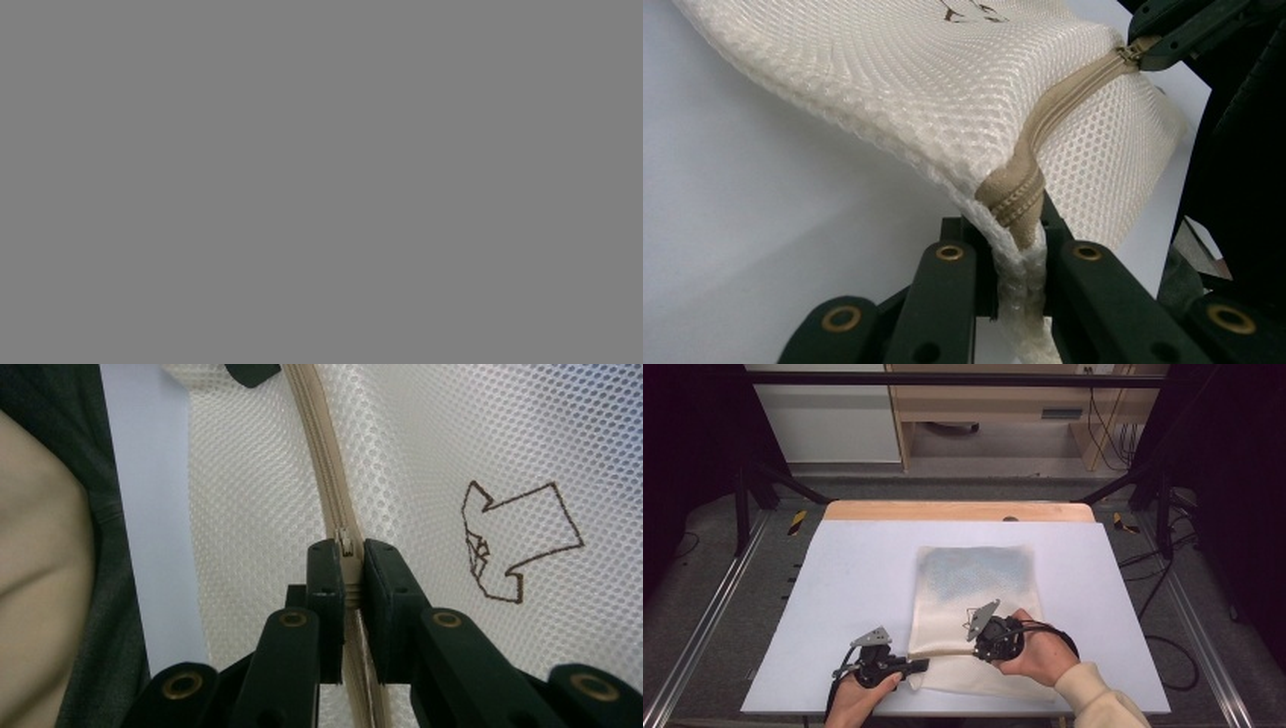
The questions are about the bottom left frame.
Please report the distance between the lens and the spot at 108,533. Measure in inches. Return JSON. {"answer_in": 10.3}
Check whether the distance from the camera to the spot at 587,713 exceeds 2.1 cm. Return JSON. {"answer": true}
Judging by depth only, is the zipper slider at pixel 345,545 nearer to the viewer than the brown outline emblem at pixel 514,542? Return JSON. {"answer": true}
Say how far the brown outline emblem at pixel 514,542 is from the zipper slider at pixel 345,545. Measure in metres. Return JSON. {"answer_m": 0.109}
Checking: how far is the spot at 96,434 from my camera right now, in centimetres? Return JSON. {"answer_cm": 25.9}
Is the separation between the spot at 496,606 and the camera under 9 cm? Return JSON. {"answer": false}
